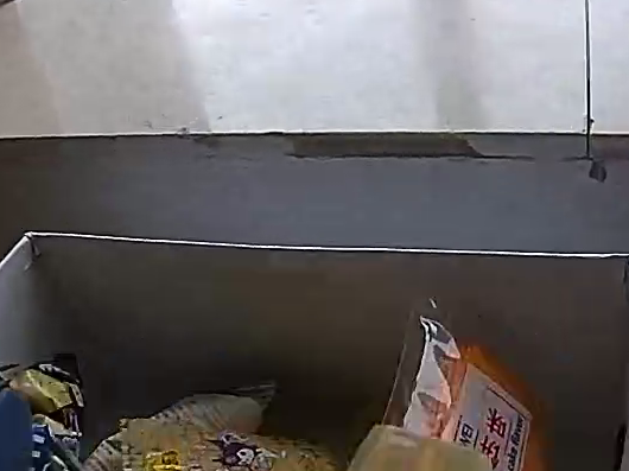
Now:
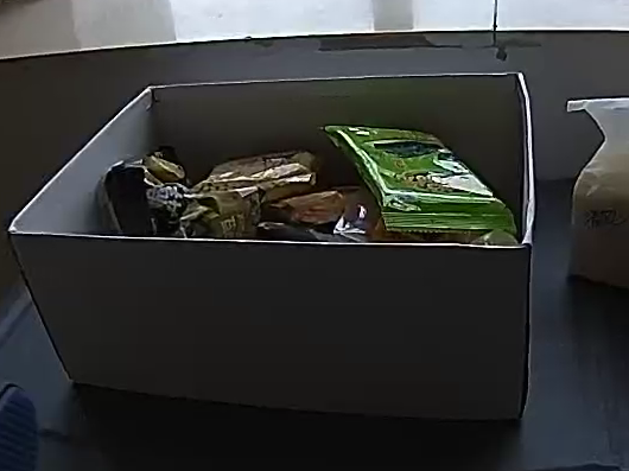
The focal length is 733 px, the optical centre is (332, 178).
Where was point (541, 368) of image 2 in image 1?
out of view
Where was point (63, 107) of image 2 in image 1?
out of view
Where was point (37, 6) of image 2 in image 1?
out of view
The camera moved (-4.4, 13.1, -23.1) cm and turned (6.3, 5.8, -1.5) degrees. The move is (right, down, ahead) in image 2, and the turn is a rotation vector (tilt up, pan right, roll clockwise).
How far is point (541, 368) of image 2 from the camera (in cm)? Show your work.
Same point in image 1: out of view, so can't triangulate
Depth by eye ≈ 41.1 cm
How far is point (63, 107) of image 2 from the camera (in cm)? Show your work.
Same point in image 1: out of view, so can't triangulate
Depth by eye ≈ 67.1 cm
